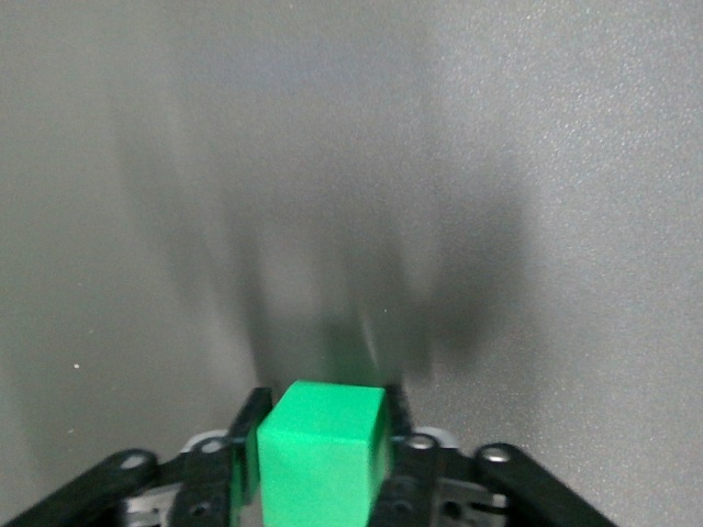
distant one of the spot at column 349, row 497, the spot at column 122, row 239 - The spot at column 122, row 239
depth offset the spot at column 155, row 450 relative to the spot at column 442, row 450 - 72 mm
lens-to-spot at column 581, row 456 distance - 139 mm
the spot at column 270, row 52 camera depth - 141 mm
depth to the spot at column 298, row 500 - 126 mm
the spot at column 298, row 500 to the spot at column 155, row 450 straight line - 93 mm
